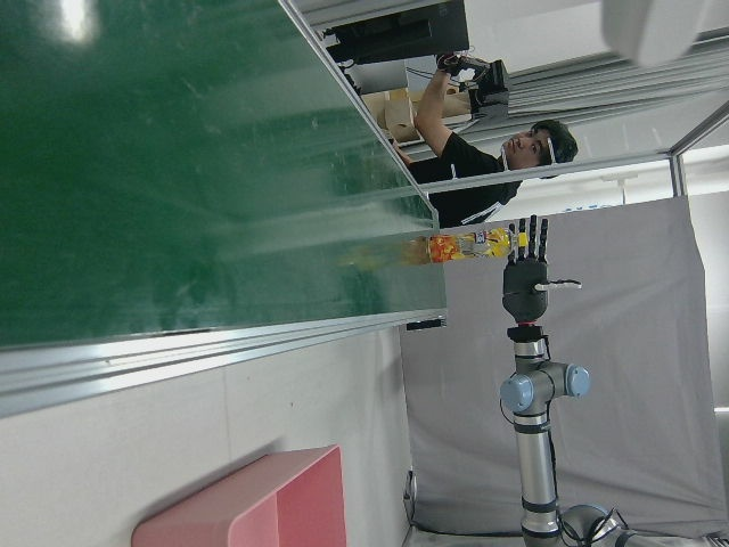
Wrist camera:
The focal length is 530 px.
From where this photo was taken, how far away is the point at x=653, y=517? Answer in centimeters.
roughly 159.3 centimeters
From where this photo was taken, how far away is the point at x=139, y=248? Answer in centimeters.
roughly 20.9 centimeters
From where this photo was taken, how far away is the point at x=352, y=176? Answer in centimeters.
roughly 58.3 centimeters
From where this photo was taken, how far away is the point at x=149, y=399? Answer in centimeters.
roughly 53.2 centimeters
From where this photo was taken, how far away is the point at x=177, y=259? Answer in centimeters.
roughly 23.4 centimeters
